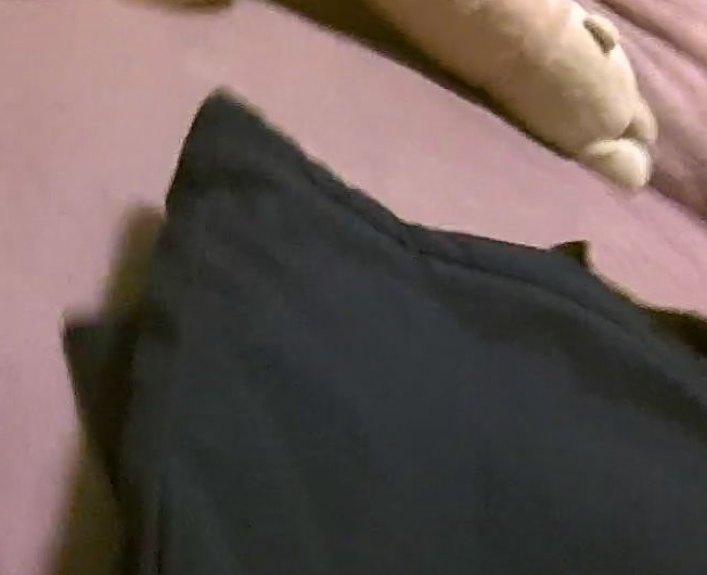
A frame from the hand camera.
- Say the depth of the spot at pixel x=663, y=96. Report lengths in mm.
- The range from the camera to the spot at pixel x=663, y=96 is 834 mm.
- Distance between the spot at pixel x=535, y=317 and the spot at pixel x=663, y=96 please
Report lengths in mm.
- The straight-line distance between the spot at pixel x=535, y=317 and the spot at pixel x=663, y=96 is 652 mm.
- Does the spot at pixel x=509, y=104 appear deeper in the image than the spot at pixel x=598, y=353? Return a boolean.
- true
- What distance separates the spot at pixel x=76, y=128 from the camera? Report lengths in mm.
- The spot at pixel x=76, y=128 sits 340 mm from the camera.
